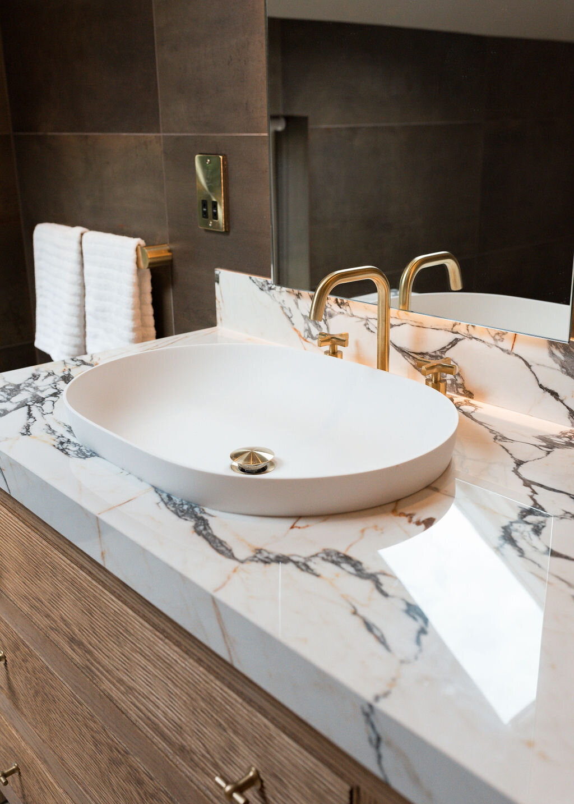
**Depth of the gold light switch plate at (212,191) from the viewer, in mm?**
2136

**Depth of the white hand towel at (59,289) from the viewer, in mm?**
2535

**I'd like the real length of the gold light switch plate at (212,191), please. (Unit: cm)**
15.4

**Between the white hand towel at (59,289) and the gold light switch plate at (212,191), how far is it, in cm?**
57.9

